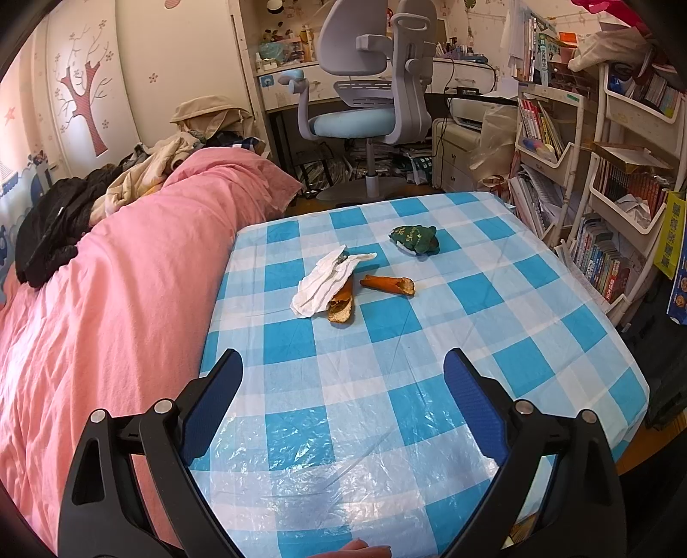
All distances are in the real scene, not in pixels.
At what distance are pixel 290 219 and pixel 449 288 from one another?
30.4cm

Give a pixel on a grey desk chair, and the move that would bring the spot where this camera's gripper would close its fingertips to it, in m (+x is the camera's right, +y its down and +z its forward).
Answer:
(370, 85), offset (0.083, -0.599, 0.488)

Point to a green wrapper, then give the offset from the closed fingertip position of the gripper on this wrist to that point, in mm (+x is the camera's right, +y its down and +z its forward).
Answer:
[415,239], offset (101, -89, 218)

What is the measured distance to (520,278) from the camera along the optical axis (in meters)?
0.29

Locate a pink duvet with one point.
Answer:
[107,300]

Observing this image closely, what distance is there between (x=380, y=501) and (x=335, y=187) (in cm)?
118.3

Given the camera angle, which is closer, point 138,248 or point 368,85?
point 138,248

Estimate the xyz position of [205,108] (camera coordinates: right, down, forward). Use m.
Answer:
(-0.547, -0.685, 0.796)

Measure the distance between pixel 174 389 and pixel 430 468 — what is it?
0.25 metres

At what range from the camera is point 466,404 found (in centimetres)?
8.4

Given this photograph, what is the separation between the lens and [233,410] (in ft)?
0.71

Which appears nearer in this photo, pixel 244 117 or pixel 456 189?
pixel 244 117

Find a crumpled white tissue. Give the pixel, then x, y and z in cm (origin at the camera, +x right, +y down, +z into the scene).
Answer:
(324, 281), at (-2.0, 0.2, 31.2)

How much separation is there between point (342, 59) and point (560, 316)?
2.475ft

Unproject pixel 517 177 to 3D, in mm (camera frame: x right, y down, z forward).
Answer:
(707, -412, 840)

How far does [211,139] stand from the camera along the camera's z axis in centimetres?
89.4

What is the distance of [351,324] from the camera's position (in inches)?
11.22

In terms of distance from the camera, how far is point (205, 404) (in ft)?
0.24

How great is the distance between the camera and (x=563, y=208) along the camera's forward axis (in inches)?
26.08

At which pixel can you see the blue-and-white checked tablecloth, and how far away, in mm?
(429, 365), 235 mm

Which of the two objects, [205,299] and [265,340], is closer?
[265,340]

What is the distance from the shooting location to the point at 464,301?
287 mm
